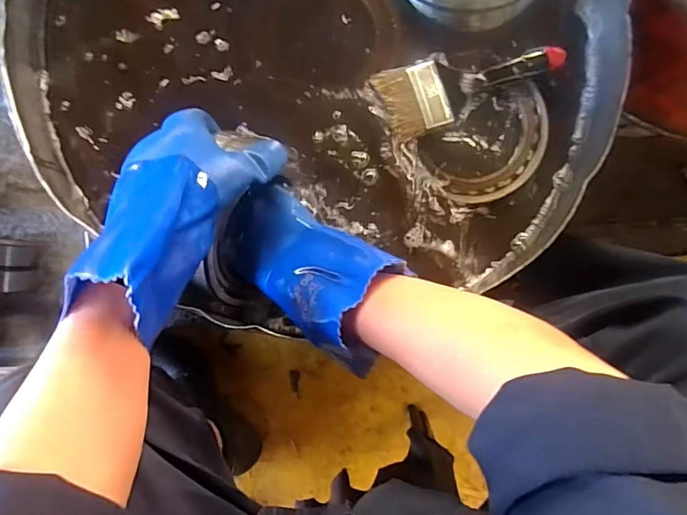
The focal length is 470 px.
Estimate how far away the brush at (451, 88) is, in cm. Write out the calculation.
Opposite edges: (387, 118), (564, 49)
Physical size across the view ≈ 20.0 cm
Size in the image = sqrt((564 - 387)^2 + (118 - 49)^2) = 190 px
Distance = focal length * physical size / size in the image = 470 * 20.0 / 190 = 49.5 cm
